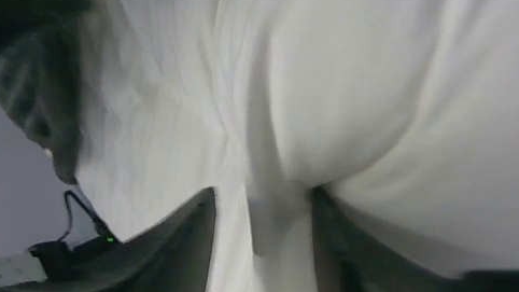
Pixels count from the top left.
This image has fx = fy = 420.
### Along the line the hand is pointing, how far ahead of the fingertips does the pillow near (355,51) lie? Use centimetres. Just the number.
2.1

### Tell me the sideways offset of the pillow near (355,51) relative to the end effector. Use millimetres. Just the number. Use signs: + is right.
28

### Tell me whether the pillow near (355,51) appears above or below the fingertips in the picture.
above

